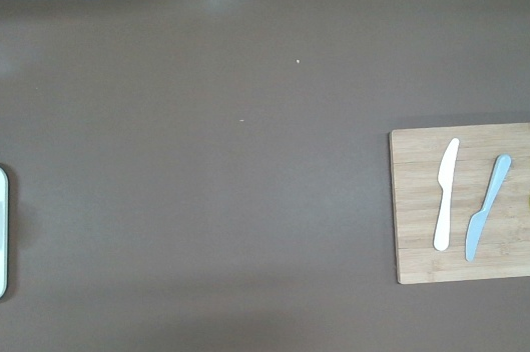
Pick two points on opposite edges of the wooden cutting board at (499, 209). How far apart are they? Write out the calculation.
True size ≈ 23.4 cm
Edges: (494, 125), (503, 276)
Size in pixels = √((503 − 494)² + (276 − 125)²) = 151 px
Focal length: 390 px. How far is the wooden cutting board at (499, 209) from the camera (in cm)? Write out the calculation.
Depth = focal length × true size ÷ size in pixels = 390 × 23.4 ÷ 151 = 60.4 cm
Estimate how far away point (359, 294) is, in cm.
60.5
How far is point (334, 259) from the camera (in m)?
0.604
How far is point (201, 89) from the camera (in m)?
0.599
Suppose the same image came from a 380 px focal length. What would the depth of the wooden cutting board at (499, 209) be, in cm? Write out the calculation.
Depth = focal length × true size ÷ size in pixels = 380 × 23.4 ÷ 151 = 58.9 cm
